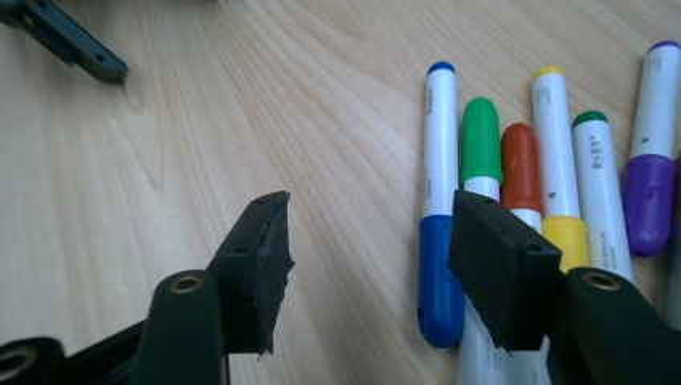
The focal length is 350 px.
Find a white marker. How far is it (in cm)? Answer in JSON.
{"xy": [591, 137], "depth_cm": 15.8}
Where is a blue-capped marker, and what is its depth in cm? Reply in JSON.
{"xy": [440, 292], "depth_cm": 12.4}
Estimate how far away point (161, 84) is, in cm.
18.4
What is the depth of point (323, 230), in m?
0.149
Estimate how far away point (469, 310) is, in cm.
12.5
